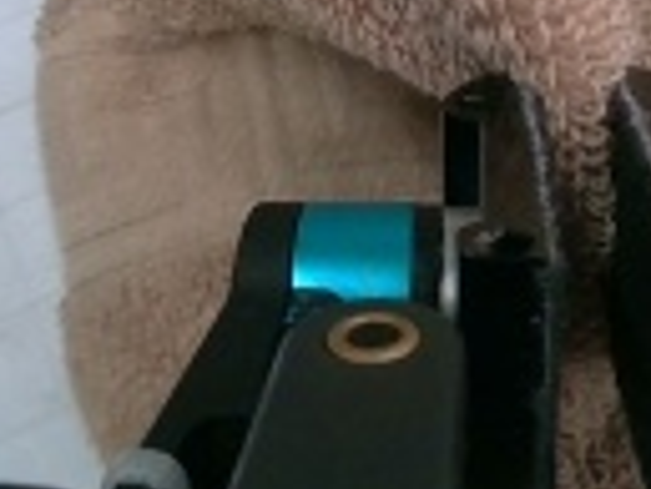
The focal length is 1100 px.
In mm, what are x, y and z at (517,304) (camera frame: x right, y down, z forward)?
(14, 4, 78)

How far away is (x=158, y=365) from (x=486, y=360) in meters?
0.070

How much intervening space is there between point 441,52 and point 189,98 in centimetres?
4.7

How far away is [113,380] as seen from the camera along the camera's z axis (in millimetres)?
147

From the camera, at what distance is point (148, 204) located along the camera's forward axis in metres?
0.149

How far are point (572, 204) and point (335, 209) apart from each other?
0.032 m

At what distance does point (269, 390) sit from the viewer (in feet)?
0.221

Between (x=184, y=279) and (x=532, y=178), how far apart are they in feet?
0.216

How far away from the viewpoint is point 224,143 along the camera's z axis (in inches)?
5.81

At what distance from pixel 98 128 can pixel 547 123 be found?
2.85 inches

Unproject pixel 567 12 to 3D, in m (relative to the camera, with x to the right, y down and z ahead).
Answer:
(0.024, -0.023, 0.107)

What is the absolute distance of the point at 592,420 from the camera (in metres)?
0.112

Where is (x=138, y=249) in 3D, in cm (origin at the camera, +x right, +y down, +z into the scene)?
(-2.4, 0.0, 14.8)

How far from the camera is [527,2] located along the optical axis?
10.7cm

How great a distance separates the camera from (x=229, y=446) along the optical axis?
7.5 centimetres

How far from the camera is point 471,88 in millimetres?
108

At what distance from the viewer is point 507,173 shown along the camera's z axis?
0.088 m
